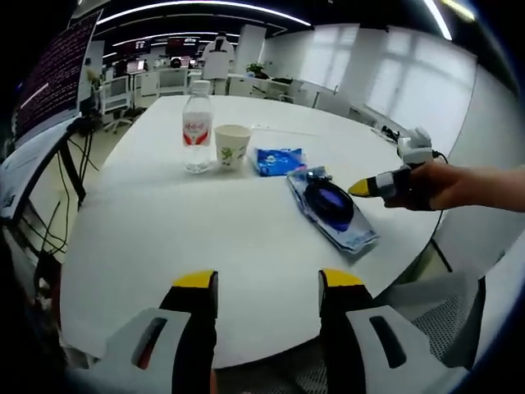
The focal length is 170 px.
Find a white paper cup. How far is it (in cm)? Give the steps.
Location: (232, 137)
Endpoints: (216, 146), (247, 146)
Span in the image = 247 − 216 = 31 px
True span ≈ 5.9 cm
Distance from the camera = focal length × true span ÷ span in the image = 170 × 5.9 ÷ 31 = 32.4 cm
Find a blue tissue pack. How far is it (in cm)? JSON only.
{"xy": [272, 162], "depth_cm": 39.6}
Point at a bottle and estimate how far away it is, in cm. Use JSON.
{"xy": [198, 114], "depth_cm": 24.9}
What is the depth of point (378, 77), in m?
1.908
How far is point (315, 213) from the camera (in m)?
0.302
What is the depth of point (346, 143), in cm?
70.7
